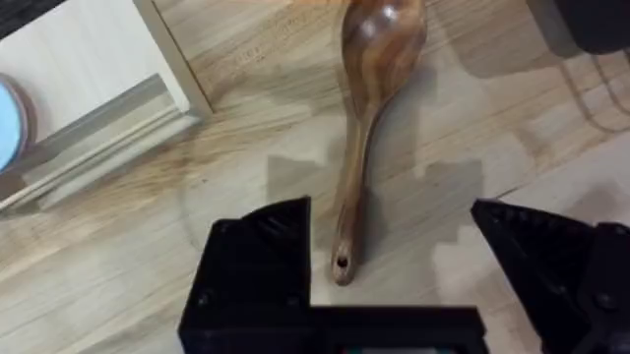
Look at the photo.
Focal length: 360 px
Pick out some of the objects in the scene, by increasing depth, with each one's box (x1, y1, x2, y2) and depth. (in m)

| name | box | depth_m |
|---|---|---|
| black plastic object | [472, 201, 630, 354] | 0.115 |
| white wooden box | [0, 0, 212, 215] | 0.268 |
| wooden spoon | [332, 0, 426, 285] | 0.298 |

